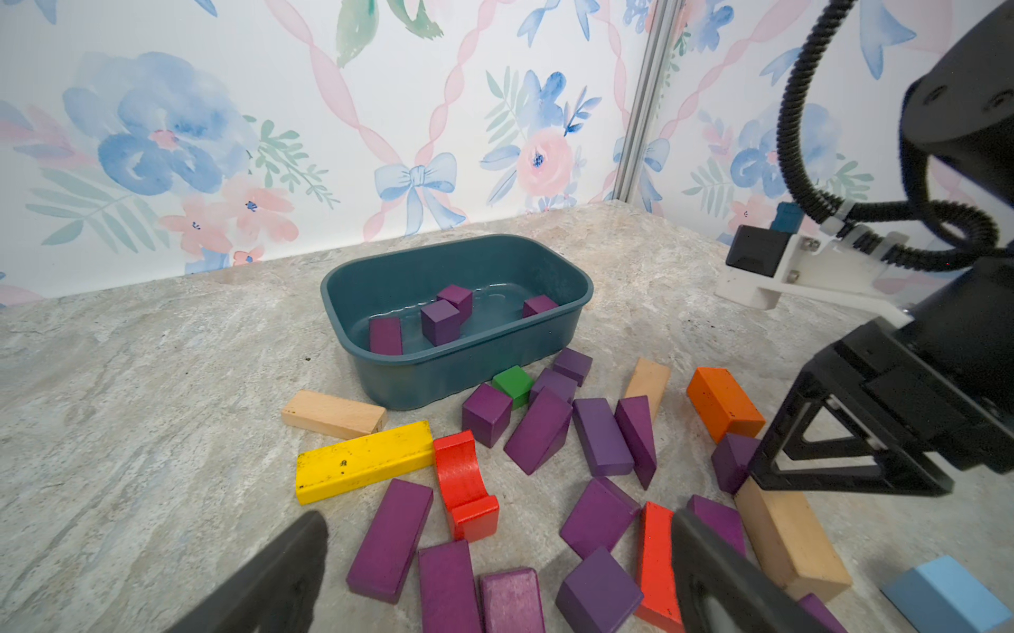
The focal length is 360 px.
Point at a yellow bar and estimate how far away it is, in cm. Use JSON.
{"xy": [336, 469], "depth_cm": 23.7}
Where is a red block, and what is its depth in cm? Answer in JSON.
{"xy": [473, 506], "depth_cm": 21.1}
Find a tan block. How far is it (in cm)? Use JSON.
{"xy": [343, 418], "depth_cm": 26.9}
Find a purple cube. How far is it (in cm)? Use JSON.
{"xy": [378, 572], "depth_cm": 19.3}
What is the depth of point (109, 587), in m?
0.19
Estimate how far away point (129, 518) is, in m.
0.22
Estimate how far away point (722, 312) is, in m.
0.45
